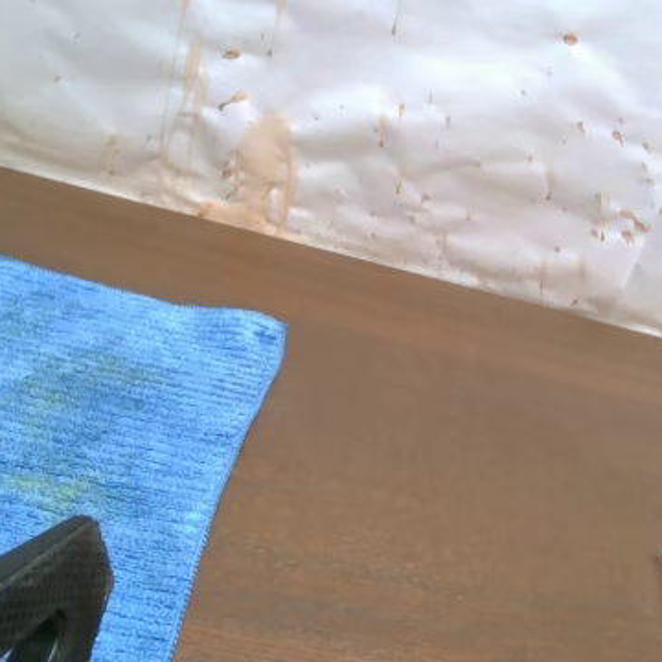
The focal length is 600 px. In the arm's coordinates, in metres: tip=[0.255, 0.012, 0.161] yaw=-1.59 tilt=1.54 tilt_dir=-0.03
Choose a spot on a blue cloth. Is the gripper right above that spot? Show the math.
Blue cloth: at (30, 398)
Where the gripper would land: below the image
Offset right in the image: about -0.169 m
Offset up in the image: about 0.190 m
Image right, in the arm's axes = (cos(yaw), sin(yaw)) = (cos(-1.59), sin(-1.59)) = (-0.019, -1.000)
Image up, in the arm's axes = (-sin(yaw), cos(yaw)) = (1.000, -0.019)
Move = offset right * image right + offset up * image up = -0.169 * (-0.019, -1.000) + 0.190 * (1.000, -0.019) = (0.193, 0.165) m
Target = tip + move = (0.255, 0.012) + (0.193, 0.165) = (0.448, 0.177) m
Distance to move = sqrt(0.193^2 + 0.165^2) = 0.254 m
Lined up (within 0.02 m)? 0.254 >= 0.02, so no
